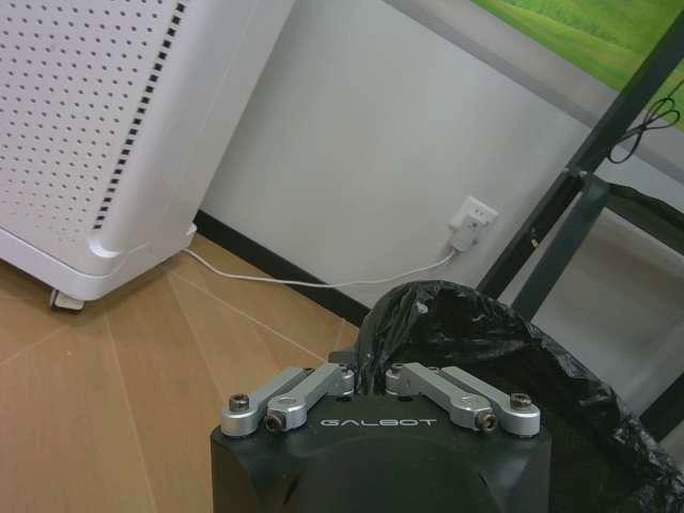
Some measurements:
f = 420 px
Operator: Please determine how far apart the spot at pixel 491,45 and the bin at 480,352 are. No need to be exact.
Robot: roughly 86 centimeters
Operator: Please determine how far apart the spot at pixel 285,432 and the spot at pixel 14,313 are. No need to be exact.
Robot: roughly 62 centimeters
Operator: Please determine how far apart the spot at pixel 275,271 and the spot at pixel 617,307 are. No need to be exact.
Robot: roughly 86 centimeters
Operator: Please determine how far apart the spot at pixel 137,235 and the spot at pixel 512,324 are. No need to be exact.
Robot: roughly 56 centimeters
Operator: For the spot at pixel 285,432 and the bin at 480,352, whose distance to the camera is larger?
Robot: the bin at 480,352
Operator: Compare the depth of the spot at pixel 491,45 and the spot at pixel 512,324. Which is farther?
Robot: the spot at pixel 491,45
